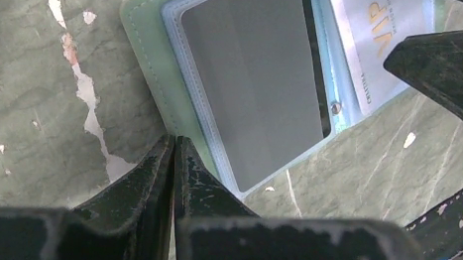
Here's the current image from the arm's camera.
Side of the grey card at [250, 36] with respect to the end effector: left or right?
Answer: right
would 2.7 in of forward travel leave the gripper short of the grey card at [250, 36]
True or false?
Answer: false
